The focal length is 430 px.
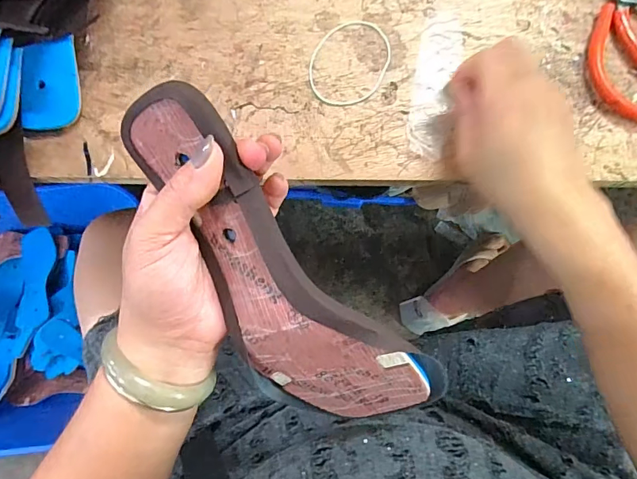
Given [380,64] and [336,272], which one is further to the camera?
[336,272]

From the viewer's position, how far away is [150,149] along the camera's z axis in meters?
0.223

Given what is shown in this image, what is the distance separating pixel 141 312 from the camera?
218 mm

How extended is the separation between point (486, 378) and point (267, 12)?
0.397 metres

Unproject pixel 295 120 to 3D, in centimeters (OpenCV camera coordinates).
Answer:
(-1.8, -9.4, 33.6)

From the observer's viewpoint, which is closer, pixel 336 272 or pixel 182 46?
pixel 182 46

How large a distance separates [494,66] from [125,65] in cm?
28.5

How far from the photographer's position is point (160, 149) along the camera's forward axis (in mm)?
221

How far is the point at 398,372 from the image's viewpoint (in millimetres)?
248

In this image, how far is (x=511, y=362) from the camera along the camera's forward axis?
0.428 meters

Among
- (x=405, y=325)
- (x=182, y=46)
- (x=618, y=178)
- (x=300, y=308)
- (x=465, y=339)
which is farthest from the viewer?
(x=405, y=325)

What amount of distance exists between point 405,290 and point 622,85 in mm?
713

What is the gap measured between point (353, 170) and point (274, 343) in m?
0.150

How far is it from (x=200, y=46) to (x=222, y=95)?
0.164 feet

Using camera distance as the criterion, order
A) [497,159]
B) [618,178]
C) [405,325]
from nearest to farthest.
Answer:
[497,159], [618,178], [405,325]

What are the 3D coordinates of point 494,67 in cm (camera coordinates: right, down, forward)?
(11.4, -11.1, 27.4)

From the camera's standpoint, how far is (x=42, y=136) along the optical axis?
338mm

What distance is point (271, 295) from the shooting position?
0.228 metres

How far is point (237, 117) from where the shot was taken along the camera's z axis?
337 mm

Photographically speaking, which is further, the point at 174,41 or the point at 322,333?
the point at 174,41

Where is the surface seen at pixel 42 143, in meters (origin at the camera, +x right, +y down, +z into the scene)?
(-0.219, -0.076, 0.336)

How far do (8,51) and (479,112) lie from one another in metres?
0.325

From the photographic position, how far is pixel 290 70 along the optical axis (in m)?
0.347
